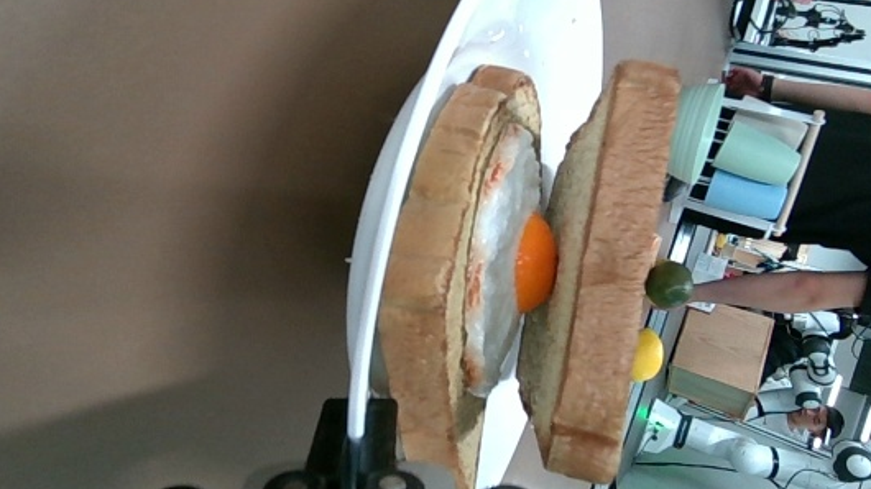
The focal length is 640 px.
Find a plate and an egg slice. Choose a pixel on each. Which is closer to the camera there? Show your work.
Plate: pixel (526, 15), depth ≈ 22.0 cm
Egg slice: pixel (511, 187), depth ≈ 17.8 cm
Compare the depths: 17.8 < 22.0
Closer: egg slice
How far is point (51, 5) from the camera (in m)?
0.118
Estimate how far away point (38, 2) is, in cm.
11.6
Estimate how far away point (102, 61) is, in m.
0.130
